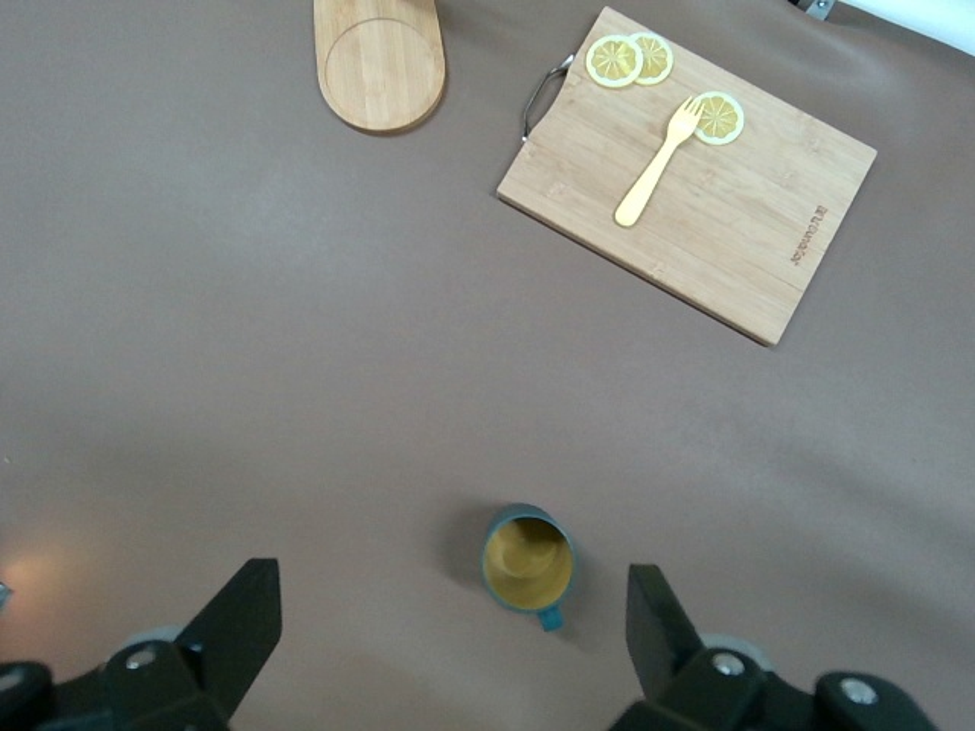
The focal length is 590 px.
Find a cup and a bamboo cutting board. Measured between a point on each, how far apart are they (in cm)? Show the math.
Cup: pixel (529, 555), depth ≈ 56.1 cm
Bamboo cutting board: pixel (733, 235), depth ≈ 61.0 cm
Offset in the image plane ≈ 38.2 cm
Depth offset = 61.0 − 56.1 = 4.9 cm
Distance = √(offset in the image plane² + depth offset²) = √(38.2² + 4.9²) = 38.5 cm
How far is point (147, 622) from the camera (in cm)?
59.1
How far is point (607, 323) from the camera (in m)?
0.618
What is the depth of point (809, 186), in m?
0.615
